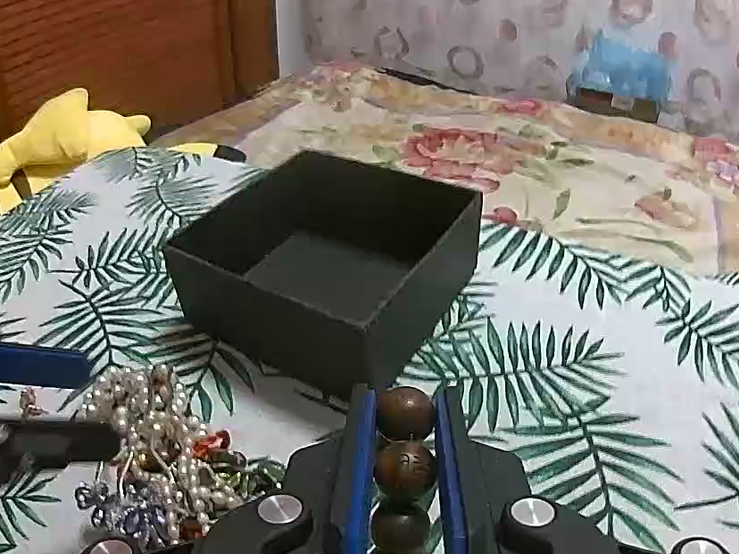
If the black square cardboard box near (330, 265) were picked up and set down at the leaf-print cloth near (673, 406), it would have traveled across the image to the right.
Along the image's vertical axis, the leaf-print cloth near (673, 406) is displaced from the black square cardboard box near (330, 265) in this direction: down.
